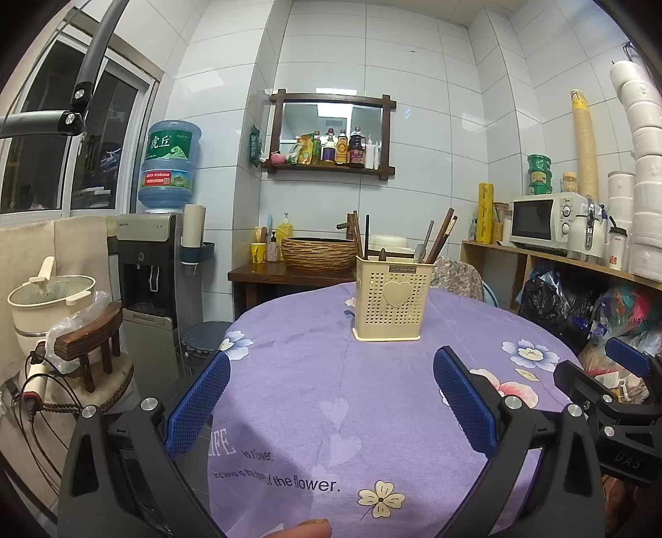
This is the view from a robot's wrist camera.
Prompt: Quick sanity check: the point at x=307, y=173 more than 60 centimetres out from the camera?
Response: yes

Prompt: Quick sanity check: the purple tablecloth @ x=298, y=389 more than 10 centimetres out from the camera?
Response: yes

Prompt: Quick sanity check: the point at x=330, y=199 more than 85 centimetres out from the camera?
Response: yes

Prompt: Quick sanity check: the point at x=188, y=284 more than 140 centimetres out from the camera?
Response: no

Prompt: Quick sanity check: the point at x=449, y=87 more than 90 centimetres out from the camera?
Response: yes

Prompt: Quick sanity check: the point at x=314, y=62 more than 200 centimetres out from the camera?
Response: no

